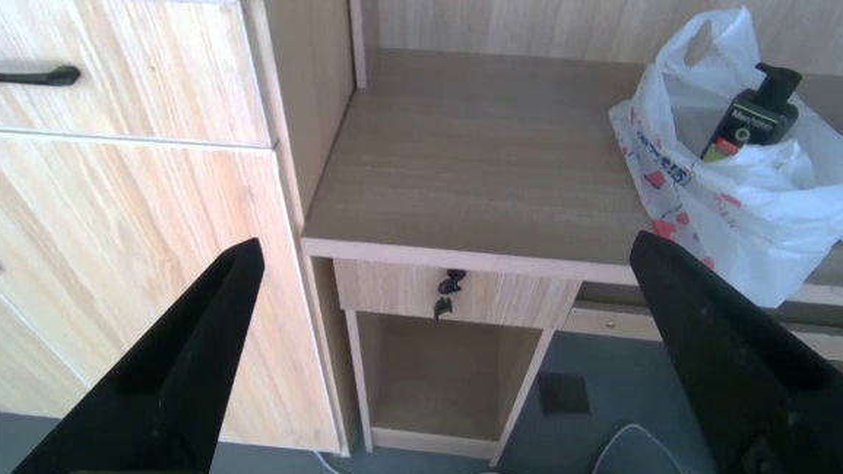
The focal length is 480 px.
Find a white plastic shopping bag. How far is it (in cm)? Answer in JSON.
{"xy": [795, 220], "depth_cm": 41.6}
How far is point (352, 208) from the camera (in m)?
0.562
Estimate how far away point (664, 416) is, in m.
1.118
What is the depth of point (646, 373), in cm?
118.3
